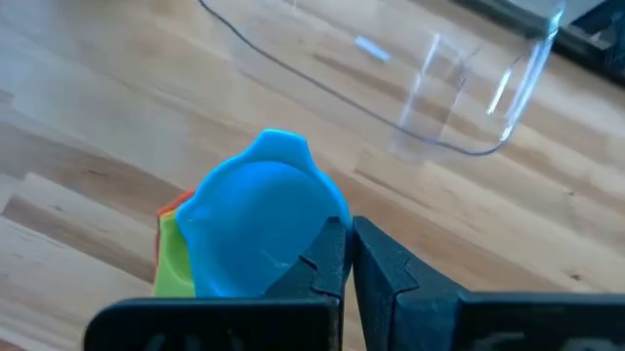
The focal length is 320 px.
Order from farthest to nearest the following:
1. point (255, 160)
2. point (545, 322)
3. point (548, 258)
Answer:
1. point (548, 258)
2. point (255, 160)
3. point (545, 322)

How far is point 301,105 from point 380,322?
278mm

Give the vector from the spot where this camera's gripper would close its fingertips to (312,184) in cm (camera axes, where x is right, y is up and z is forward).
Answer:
(-1.3, 1.6, 0.3)

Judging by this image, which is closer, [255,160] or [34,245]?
[255,160]

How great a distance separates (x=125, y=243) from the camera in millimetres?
288

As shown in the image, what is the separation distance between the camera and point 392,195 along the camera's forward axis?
32.4cm

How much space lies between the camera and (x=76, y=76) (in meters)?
0.30

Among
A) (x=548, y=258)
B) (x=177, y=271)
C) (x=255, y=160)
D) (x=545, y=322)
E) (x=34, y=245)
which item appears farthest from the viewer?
(x=548, y=258)

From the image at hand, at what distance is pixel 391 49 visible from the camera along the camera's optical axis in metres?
0.34

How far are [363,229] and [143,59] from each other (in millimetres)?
318

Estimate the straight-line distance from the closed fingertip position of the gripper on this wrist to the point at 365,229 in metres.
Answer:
0.02

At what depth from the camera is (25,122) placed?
291mm

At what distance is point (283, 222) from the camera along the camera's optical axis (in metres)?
0.12

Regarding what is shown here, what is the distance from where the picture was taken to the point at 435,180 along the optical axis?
33.2cm

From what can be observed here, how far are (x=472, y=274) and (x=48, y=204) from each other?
1.356ft

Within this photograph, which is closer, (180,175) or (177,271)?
(177,271)

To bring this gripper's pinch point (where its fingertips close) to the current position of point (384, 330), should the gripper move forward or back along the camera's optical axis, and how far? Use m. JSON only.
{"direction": "back", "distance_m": 0.042}

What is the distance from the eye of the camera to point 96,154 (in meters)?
0.29

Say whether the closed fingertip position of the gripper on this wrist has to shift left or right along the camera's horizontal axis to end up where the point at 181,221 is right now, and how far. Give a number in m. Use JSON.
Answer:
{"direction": "left", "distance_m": 0.060}

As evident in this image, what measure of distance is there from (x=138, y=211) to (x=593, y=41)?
1.699 ft

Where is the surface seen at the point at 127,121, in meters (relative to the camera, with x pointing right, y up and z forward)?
(-0.185, 0.053, 0.303)

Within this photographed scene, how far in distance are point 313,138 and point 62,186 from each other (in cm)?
23.8

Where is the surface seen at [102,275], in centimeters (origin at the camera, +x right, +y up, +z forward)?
(-19.6, -8.9, 28.2)

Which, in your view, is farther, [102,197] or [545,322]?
[102,197]

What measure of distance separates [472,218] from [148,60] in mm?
369

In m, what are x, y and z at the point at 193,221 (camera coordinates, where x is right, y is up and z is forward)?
(-0.045, -0.016, 0.114)

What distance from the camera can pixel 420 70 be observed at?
0.35m
